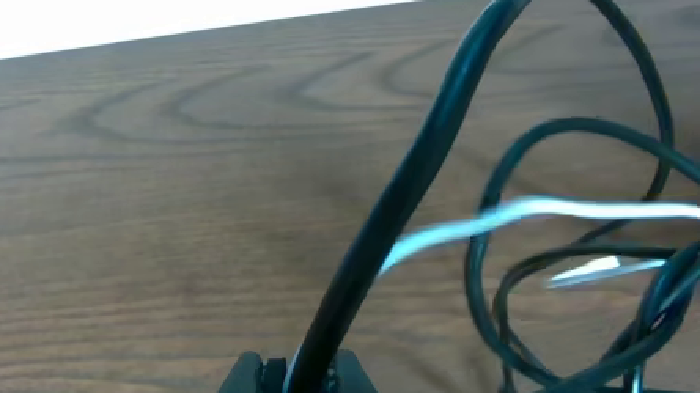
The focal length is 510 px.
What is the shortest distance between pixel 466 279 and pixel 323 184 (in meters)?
0.138

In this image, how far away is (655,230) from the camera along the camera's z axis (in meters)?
0.437

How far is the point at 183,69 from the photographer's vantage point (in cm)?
48.9

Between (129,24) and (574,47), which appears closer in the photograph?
(129,24)

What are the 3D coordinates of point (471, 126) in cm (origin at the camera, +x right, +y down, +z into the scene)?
(10.8, -6.3, 47.6)

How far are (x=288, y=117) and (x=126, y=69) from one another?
0.173 m

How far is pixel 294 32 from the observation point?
0.523m

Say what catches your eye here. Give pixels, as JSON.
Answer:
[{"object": "black cable", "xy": [422, 186]}, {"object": "white cable", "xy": [546, 211]}]

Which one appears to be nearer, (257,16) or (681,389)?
(681,389)

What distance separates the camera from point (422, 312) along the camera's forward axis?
1.273ft

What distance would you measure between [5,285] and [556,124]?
0.482 metres

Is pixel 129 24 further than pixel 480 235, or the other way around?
pixel 129 24

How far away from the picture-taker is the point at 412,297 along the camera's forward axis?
0.393 metres

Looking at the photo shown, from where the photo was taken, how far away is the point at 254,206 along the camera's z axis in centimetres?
42.1

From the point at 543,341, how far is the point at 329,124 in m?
0.248

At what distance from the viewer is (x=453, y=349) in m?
0.376

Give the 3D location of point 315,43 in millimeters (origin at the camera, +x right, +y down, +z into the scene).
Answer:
(-36, -155, 517)

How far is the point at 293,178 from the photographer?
1.436 ft
